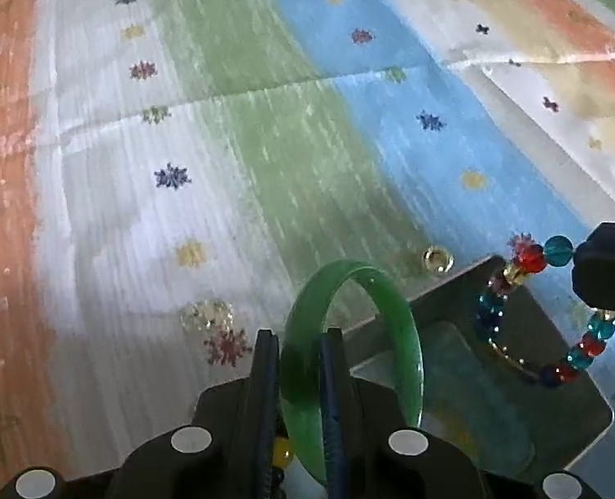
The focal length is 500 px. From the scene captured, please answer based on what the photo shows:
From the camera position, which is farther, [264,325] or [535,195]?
[535,195]

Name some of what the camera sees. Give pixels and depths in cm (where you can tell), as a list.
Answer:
- ring (437,259)
- green bangle (403,332)
- shiny metal box (558,397): 19.2 cm

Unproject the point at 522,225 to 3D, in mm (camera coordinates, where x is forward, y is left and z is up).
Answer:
(312, -143, 15)

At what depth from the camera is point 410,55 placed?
1.343 ft

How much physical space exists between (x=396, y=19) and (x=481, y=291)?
1.088ft

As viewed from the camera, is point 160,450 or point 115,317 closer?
point 160,450

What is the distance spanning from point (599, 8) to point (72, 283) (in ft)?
2.391

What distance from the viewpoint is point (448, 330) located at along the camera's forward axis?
0.244 meters

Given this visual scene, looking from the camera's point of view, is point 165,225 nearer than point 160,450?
No

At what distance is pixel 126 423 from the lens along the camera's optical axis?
21.5 cm

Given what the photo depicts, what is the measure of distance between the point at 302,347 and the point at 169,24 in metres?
0.377

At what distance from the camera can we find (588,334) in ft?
0.496

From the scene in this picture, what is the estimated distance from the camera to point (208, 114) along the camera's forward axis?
13.33 inches

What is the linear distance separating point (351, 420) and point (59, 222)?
0.808ft

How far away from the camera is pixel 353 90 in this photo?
0.372 meters

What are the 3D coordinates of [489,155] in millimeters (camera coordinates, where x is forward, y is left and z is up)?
(348, -135, 68)

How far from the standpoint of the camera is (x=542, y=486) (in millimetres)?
68

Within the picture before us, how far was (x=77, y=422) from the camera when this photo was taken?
0.209m
